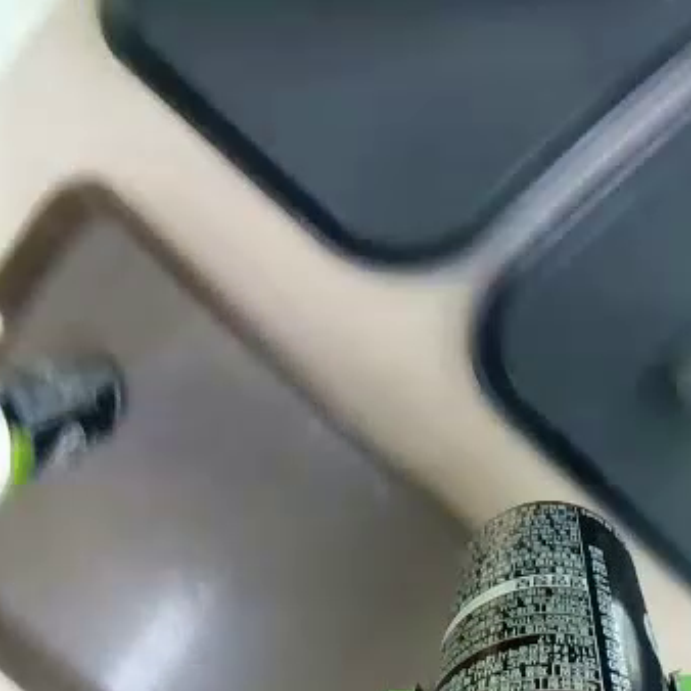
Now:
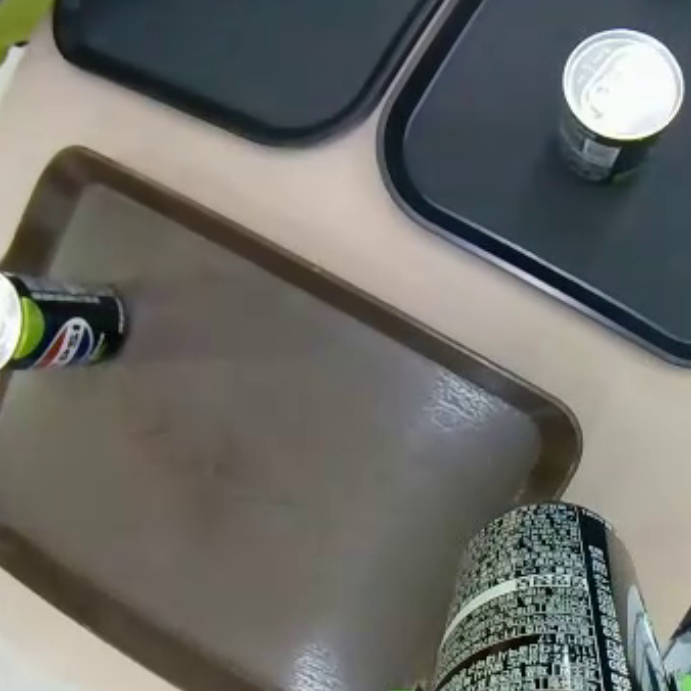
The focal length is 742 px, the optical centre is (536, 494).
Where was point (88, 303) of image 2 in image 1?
[85, 406]
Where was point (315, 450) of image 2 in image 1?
[314, 599]
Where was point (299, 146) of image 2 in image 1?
[372, 263]
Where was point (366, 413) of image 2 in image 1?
[378, 579]
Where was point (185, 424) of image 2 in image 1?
[172, 533]
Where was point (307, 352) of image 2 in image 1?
[327, 501]
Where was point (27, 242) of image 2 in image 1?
[15, 272]
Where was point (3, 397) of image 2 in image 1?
out of view
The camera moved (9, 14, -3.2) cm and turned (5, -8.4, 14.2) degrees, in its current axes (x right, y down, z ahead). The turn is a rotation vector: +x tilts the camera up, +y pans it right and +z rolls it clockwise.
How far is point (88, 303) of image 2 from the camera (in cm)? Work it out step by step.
Same point in image 1: (85, 406)
Lens distortion: too large to triangulate
Depth ≈ 35.8 cm
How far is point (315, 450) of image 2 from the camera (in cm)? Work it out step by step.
Same point in image 1: (314, 599)
Lens distortion: too large to triangulate
Depth ≈ 43.3 cm
